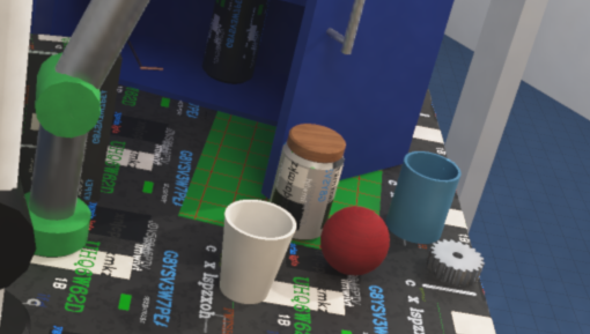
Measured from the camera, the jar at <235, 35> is 1.46 meters away.
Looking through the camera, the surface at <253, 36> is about 1.47 meters away.
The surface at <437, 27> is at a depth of 1.32 meters.
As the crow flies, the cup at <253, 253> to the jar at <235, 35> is 0.47 meters.
